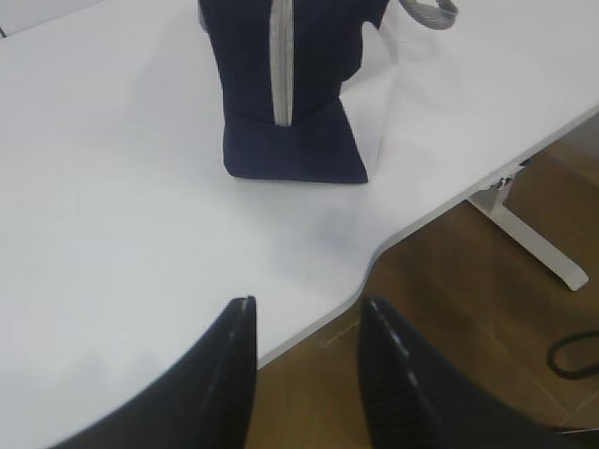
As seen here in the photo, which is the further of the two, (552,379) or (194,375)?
(552,379)

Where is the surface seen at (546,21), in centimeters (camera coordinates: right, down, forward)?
(30.4, -23.2, 57.2)

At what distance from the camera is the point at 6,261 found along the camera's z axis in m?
0.410

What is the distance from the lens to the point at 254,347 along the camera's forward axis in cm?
11.2

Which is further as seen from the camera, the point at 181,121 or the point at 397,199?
the point at 181,121

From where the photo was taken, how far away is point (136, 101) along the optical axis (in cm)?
53.7

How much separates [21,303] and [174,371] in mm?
370

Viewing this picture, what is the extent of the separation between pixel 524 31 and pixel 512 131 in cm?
18.2

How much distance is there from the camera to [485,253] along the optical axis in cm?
130.0

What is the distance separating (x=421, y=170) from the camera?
440 mm

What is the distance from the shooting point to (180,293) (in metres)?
0.379

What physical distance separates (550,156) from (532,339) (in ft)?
2.139

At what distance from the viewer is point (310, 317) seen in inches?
14.10

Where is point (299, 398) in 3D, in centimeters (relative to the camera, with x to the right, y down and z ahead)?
(0.2, 44.6, 108.9)

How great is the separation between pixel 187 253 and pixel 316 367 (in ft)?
2.691

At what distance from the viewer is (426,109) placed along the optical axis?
1.613 feet

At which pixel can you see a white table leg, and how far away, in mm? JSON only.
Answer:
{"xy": [533, 238], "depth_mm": 1283}

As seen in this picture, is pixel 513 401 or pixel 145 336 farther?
pixel 513 401
